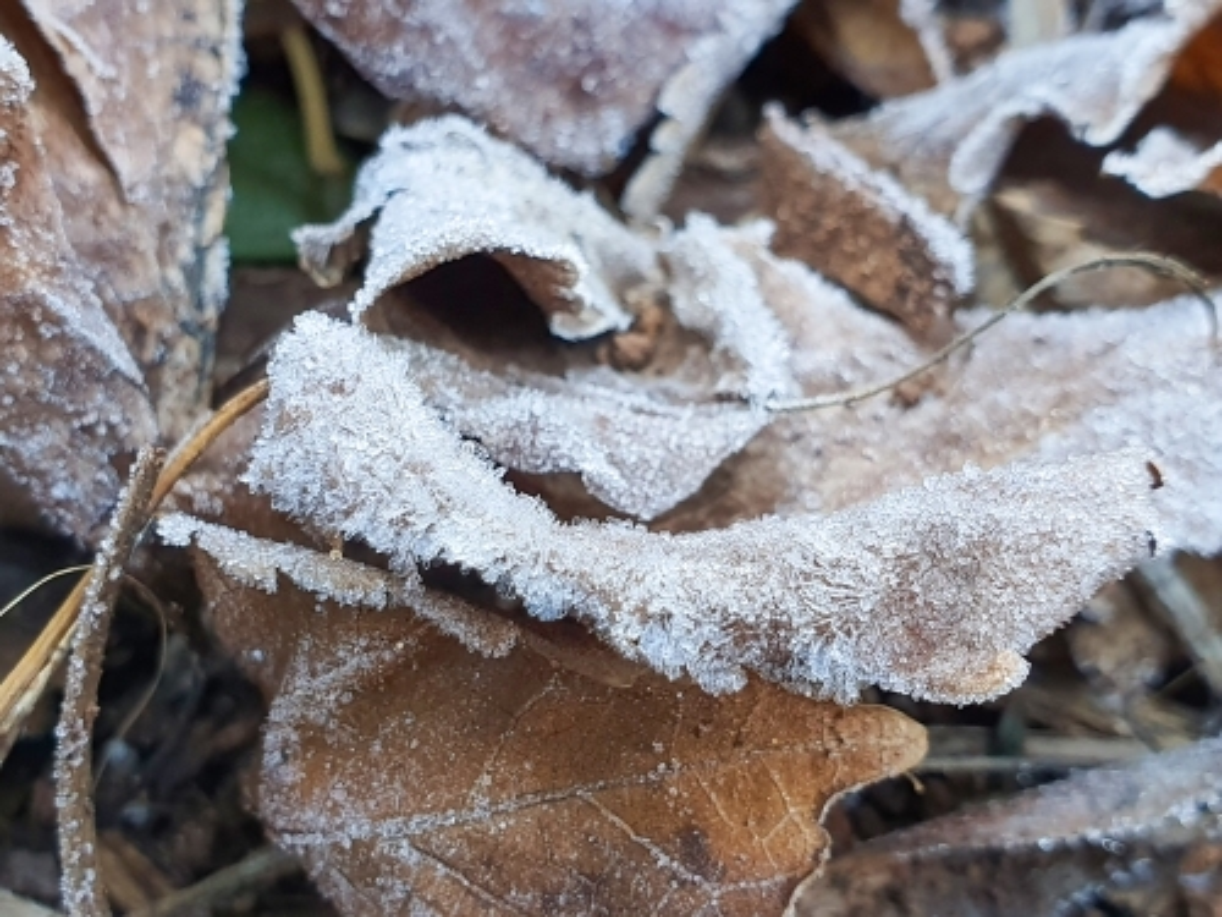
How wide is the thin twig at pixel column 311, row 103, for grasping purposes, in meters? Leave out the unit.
0.003
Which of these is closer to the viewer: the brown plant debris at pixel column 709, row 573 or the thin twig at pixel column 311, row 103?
brown plant debris
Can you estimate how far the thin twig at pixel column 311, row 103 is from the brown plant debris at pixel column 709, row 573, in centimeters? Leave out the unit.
7.4
